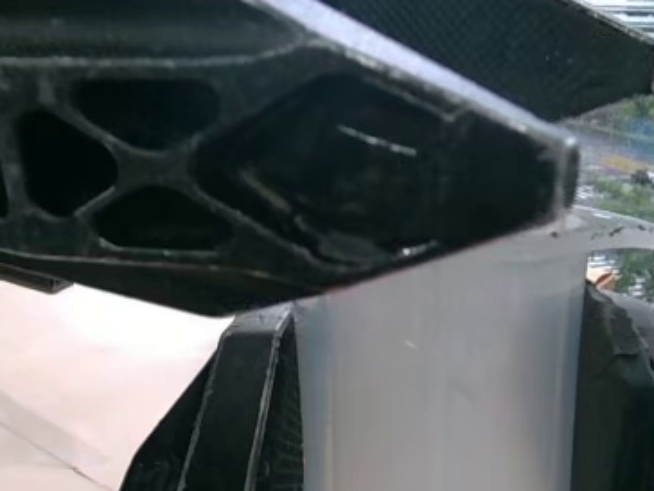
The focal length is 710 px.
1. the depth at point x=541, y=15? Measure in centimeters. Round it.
Somewhere near 8 centimeters.
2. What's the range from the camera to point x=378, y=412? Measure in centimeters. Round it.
Roughly 8 centimeters.
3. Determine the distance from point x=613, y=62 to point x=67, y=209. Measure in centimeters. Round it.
Approximately 6 centimeters.
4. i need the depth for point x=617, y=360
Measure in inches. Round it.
I'd say 3 inches.
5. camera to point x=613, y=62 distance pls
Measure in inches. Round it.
Depth: 3 inches.
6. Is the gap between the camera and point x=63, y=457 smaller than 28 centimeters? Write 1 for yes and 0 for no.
0
